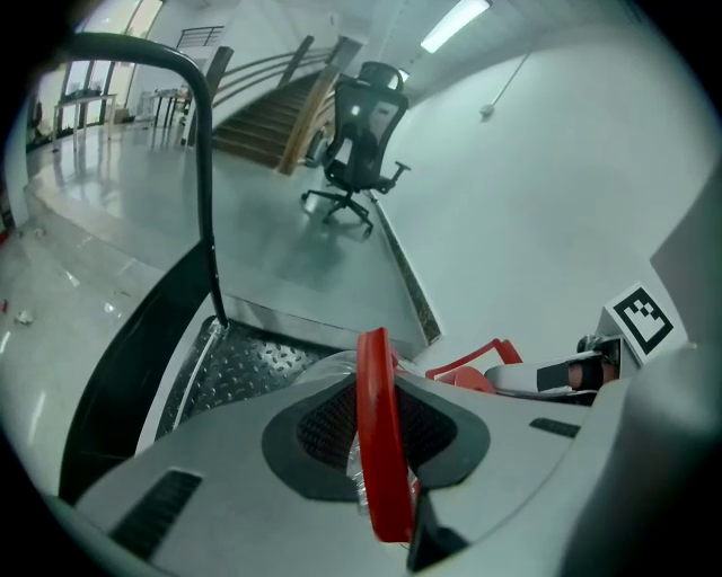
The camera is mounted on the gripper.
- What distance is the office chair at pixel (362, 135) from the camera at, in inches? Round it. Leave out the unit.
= 33
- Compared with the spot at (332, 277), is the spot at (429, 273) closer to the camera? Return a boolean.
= false
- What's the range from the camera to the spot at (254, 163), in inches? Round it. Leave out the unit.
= 58
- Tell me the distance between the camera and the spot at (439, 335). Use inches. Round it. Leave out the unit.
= 29
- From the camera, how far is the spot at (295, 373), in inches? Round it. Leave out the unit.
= 21
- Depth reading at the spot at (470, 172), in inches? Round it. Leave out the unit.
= 33
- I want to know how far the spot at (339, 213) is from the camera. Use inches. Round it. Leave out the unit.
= 58
